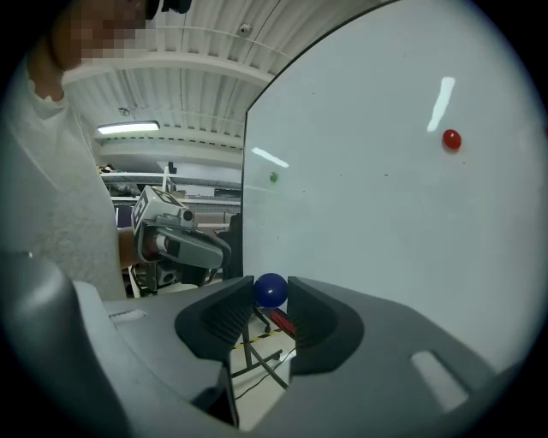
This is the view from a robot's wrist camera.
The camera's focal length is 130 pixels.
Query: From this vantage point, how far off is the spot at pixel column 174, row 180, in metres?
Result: Maybe 2.039 m.
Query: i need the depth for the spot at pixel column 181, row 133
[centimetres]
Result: Looks like 189.6 cm.
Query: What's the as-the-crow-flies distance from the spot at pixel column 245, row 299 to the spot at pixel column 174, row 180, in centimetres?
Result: It comes to 279.5 cm.
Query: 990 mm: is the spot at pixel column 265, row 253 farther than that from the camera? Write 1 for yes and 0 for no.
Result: 0
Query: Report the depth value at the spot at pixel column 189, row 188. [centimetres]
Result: About 315.2 cm.
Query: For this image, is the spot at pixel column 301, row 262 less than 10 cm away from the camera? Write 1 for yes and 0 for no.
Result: 0
